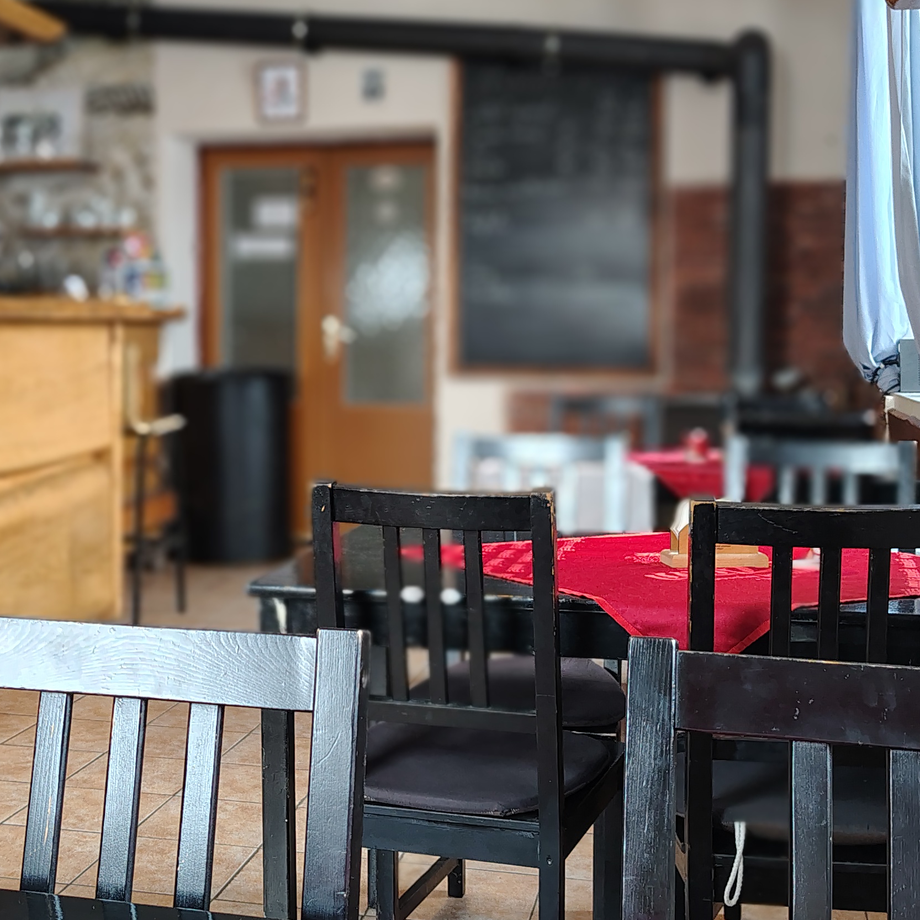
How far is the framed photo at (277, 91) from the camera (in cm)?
759.2
